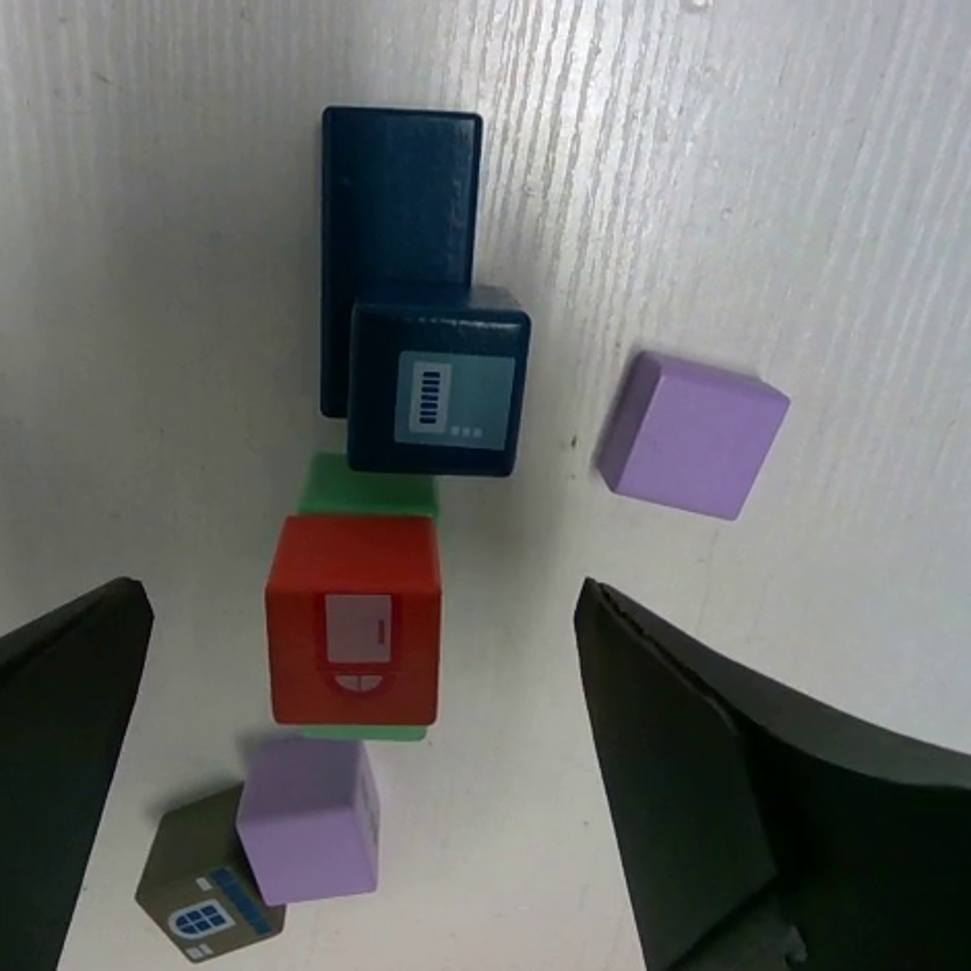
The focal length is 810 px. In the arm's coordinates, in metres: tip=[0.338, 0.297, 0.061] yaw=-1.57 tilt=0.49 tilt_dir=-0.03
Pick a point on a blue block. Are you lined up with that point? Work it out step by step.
Blue block: at (439, 352)
Where the gripper would land: (361, 597)
Offset right in the image ≈ 0.013 m
Offset up in the image ≈ 0.045 m
Image right, in the arm's axes = (cos(yaw), sin(yaw)) = (cos(-1.57), sin(-1.57)) = (0.001, -1.000)
Image up, in the arm's axes = (-sin(yaw), cos(yaw)) = (1.000, 0.001)
Move = offset right · image right + offset up · image up = 0.013 · (0.001, -1.000) + 0.045 · (1.000, 0.001) = (0.045, -0.013) m
New position = tip + move = (0.338, 0.297) + (0.045, -0.013) = (0.383, 0.284) m
Length of the move = √(0.045² + (-0.013)²) = 0.047 m
Lined up (within 0.02 m)? 0.047 ≥ 0.02, so no
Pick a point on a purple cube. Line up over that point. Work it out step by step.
Purple cube: at (691, 434)
Where the gripper would land: (361, 597)
Offset right in the image ≈ 0.070 m
Offset up in the image ≈ 0.022 m
Image right, in the arm's axes = (cos(yaw), sin(yaw)) = (cos(-1.57), sin(-1.57)) = (0.001, -1.000)
Image up, in the arm's axes = (-sin(yaw), cos(yaw)) = (1.000, 0.001)
Move = offset right · image right + offset up · image up = 0.070 · (0.001, -1.000) + 0.022 · (1.000, 0.001) = (0.022, -0.070) m
New position = tip + move = (0.338, 0.297) + (0.022, -0.070) = (0.360, 0.227) m
Length of the move = √(0.022² + (-0.070)²) = 0.073 m
Lined up already (within 0.02 m)? 0.073 ≥ 0.02, so no
